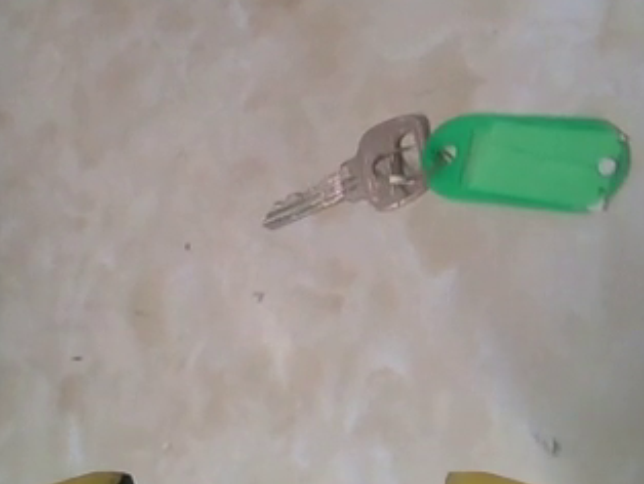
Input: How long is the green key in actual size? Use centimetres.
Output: 4.8
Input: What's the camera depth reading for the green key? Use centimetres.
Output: 18.8
